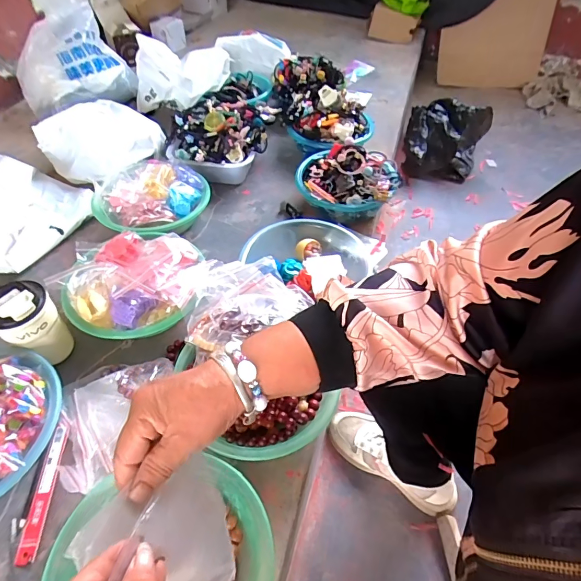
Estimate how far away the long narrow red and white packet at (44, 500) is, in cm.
53.4
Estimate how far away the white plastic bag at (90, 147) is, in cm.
99.8
